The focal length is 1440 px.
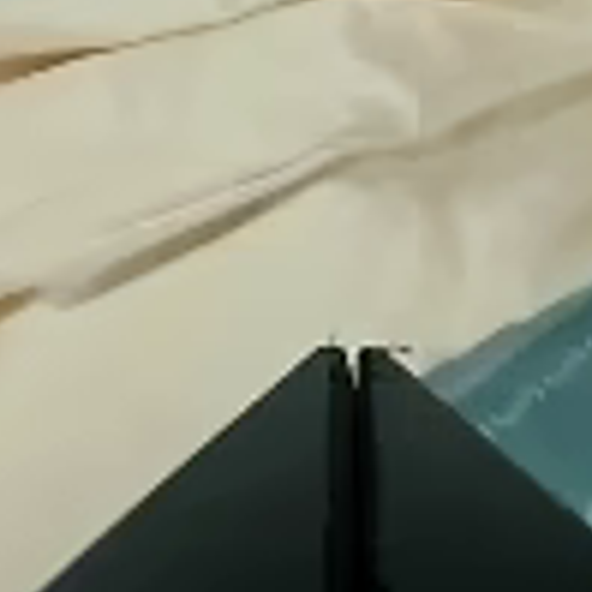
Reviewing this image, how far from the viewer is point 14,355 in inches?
13.75

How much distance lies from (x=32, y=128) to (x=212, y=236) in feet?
0.21

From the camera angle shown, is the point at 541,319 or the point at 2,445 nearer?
the point at 2,445

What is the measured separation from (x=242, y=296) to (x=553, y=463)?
17.8 cm

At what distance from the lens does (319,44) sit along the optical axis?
421 mm

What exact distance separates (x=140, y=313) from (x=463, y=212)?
138mm

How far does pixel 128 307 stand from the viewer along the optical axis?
0.37 metres

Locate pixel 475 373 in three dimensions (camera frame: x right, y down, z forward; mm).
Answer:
(61, 27, 494)

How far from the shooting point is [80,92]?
0.36m

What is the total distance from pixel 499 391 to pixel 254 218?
13.9 centimetres

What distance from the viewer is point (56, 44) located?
1.175 feet

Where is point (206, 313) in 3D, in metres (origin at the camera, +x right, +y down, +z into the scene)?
(-0.024, 0.005, 0.392)

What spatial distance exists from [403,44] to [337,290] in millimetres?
80

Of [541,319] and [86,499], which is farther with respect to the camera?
[541,319]

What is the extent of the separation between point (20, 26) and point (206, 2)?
2.49 inches

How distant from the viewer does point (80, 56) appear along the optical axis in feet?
1.21

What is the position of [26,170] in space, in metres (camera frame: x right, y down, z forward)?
(-0.065, -0.031, 0.352)

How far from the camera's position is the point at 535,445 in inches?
20.45

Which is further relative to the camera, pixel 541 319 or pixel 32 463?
pixel 541 319

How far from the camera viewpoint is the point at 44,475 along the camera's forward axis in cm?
35.4

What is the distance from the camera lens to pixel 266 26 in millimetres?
409
